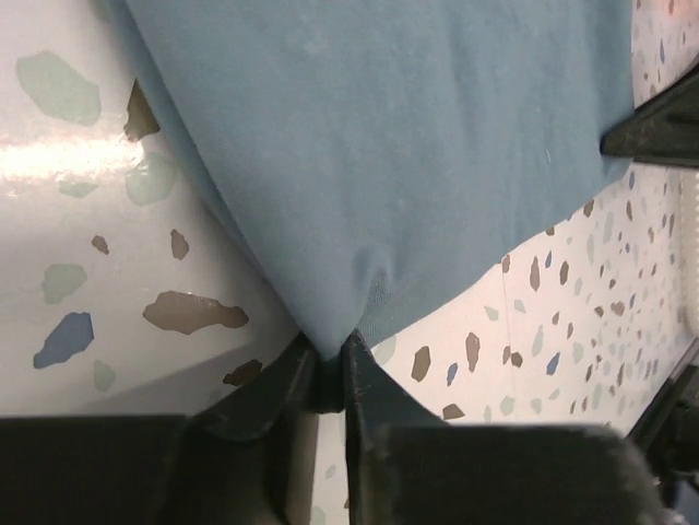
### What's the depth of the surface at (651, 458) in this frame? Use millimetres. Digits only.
395

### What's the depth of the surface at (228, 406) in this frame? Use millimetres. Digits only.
80

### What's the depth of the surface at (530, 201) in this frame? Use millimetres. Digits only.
230

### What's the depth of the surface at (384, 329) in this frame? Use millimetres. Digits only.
168

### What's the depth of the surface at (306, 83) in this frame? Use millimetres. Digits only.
134

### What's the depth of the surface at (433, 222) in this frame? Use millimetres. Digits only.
174

